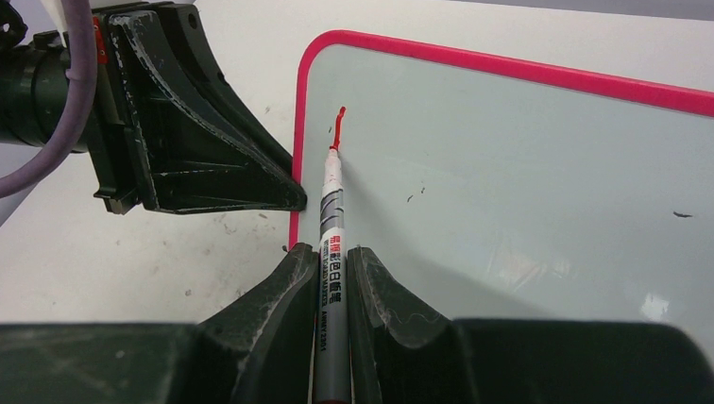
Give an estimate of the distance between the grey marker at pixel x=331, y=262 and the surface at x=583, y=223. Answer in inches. About 3.3 in.
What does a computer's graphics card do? It processes and produces the images shown on a screen.
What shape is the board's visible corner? Rounded
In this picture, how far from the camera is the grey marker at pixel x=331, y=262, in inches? About 5.1 in.
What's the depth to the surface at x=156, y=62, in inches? About 7.0 in.
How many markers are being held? One
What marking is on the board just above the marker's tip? A short red line
